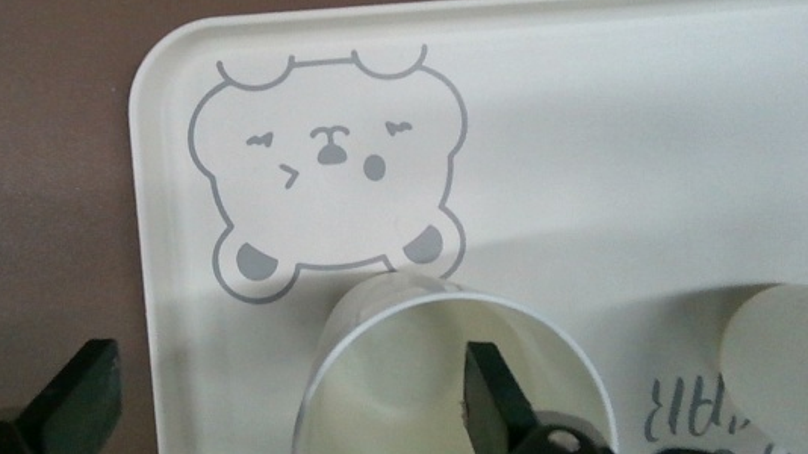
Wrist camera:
The bear drawing, left or right of the fingertips, and how much? Reply in plain English. -> 0.9 cm right to line up with the bear drawing.
As the gripper's camera sees it, which way, up or down, to aim at the bear drawing? Reply in plain English. -> Up, in its own frame.
the move, not forward, that aims the claw at the hidden cup? Reply in plain English. -> Move 5.4 cm right and 3.6 cm down to align with the hidden cup.
In the direction the fingers point, how far is the hidden cup ahead of the jaws? Reply in plain English. -> It's 5.0 cm.
how far in front of the tool tip is the bear drawing, along the approach
Reply in plain English. -> Approx. 5.9 cm.
